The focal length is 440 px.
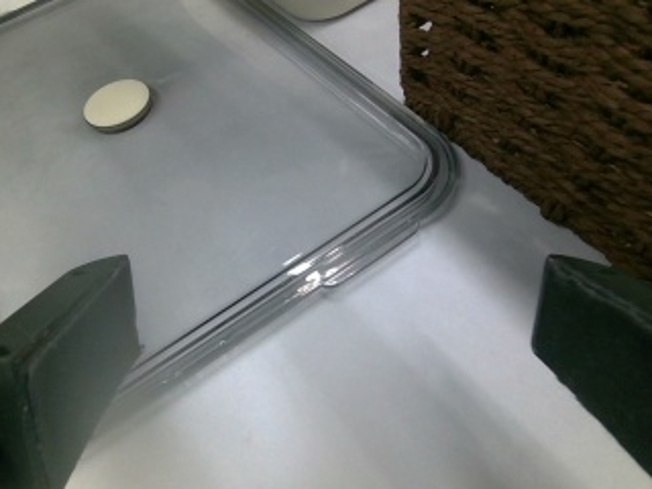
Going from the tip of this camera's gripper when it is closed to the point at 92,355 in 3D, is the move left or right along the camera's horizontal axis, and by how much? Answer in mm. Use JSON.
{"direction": "left", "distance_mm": 39}

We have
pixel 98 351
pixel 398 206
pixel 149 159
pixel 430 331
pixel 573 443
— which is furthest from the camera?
pixel 149 159

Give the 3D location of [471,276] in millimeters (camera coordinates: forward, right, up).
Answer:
(154, 49, -11)

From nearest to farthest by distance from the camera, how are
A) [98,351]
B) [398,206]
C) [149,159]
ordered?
[98,351]
[398,206]
[149,159]

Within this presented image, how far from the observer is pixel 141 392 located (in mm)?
142

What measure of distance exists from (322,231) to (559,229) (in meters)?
0.08

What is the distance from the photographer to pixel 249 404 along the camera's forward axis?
0.450 ft

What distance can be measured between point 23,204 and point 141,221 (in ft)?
0.21

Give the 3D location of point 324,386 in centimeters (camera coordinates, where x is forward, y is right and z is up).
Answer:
(13.8, -0.1, -4.4)

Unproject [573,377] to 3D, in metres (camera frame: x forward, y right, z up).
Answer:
(0.084, 0.045, -0.025)

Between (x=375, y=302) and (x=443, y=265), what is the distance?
0.03 m

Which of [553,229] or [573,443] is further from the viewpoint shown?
[553,229]

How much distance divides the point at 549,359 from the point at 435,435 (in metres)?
0.05

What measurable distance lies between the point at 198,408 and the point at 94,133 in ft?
0.51

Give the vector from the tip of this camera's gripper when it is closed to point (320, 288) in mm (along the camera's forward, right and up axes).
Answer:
(43, -3, -9)

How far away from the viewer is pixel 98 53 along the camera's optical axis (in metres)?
0.26

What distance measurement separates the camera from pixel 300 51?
23.0 cm

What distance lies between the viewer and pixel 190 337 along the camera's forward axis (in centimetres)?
15.1

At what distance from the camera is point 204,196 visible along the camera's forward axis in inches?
7.29

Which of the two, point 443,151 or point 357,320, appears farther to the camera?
point 443,151

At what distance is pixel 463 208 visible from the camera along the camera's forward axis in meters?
0.17

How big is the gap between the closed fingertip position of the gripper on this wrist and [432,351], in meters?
0.05

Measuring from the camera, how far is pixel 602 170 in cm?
13.5

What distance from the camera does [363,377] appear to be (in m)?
0.14

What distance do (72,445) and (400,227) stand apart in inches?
4.94

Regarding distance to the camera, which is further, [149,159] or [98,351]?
[149,159]

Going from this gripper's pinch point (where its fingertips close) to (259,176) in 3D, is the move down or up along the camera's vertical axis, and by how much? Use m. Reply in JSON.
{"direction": "up", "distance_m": 0.035}
